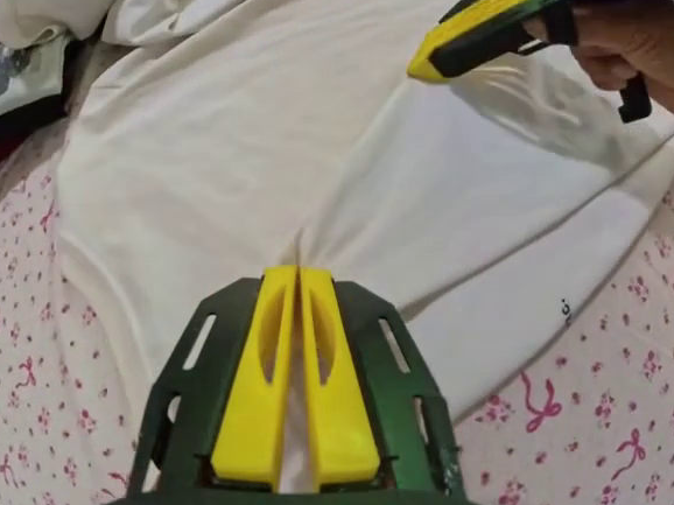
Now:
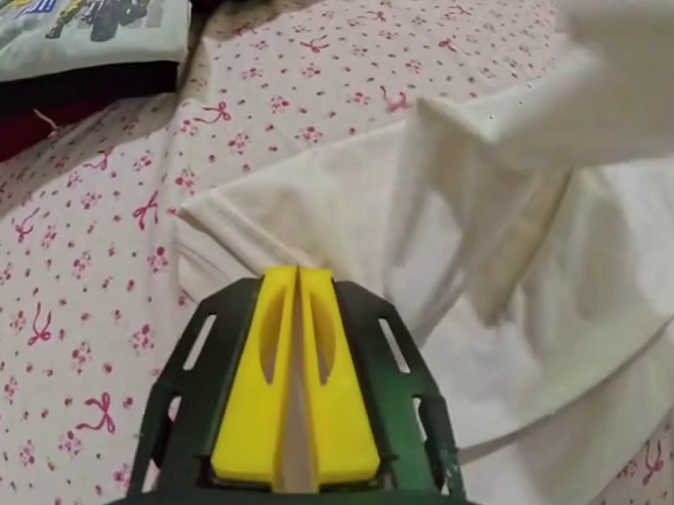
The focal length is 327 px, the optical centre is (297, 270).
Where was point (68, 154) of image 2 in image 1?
[2, 184]
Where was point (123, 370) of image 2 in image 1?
[37, 338]
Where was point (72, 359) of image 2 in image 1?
[11, 338]
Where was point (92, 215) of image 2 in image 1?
[18, 231]
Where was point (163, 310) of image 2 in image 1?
[56, 289]
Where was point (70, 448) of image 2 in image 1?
[14, 404]
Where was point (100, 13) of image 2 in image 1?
out of view
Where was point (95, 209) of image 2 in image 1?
[19, 225]
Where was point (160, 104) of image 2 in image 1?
[59, 128]
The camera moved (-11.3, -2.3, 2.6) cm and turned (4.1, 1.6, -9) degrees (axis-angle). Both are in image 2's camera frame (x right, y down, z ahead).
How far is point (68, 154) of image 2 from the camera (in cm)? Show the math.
Match in image 1: (2, 184)
Lens distortion: too large to triangulate
Depth ≈ 24.0 cm
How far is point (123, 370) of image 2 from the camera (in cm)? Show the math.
Match in image 1: (37, 338)
Lens distortion: too large to triangulate
Depth ≈ 16.6 cm
